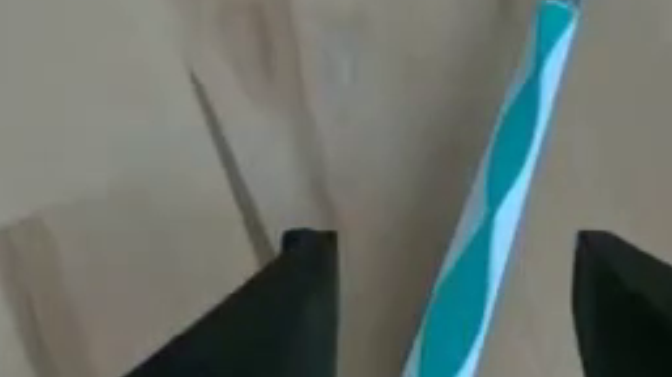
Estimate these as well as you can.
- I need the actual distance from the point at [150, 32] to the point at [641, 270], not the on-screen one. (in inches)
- 3.7 inches.
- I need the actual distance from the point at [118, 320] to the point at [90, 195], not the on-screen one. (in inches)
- 0.9 inches.
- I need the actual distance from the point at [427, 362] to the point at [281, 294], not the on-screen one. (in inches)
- 2.1 inches.
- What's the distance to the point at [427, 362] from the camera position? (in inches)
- 5.3 inches.
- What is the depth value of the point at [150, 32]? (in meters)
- 0.148 meters.
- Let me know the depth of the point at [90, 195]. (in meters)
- 0.150 meters.
